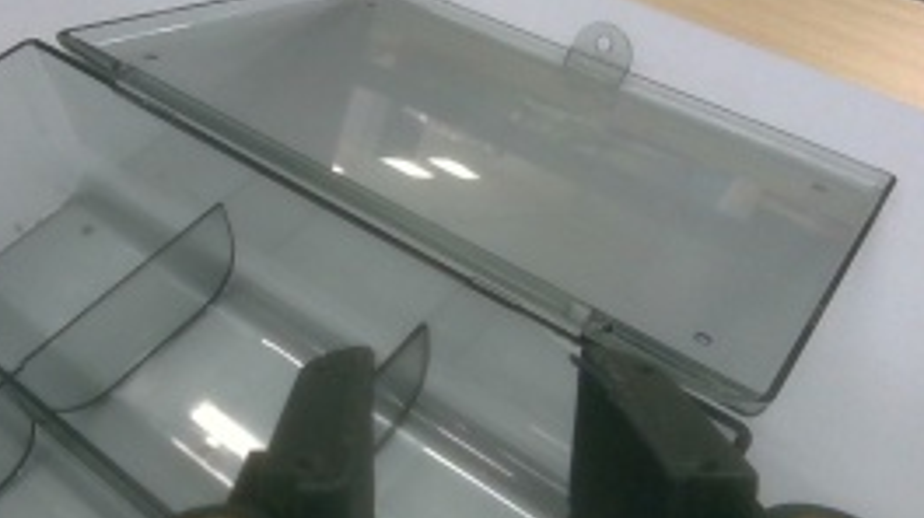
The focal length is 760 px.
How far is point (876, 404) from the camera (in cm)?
16.8
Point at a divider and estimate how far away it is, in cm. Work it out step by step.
Position in the image: (124, 309)
Opposite edges: (39, 398), (232, 237)
Apparent size = sqrt((232 - 39)^2 + (398 - 237)^2) = 251 px
True size ≈ 5.7 cm
Distance from the camera = focal length * true size / apparent size = 760 * 5.7 / 251 = 17.3 cm
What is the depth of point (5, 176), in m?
0.196
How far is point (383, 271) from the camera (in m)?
0.156
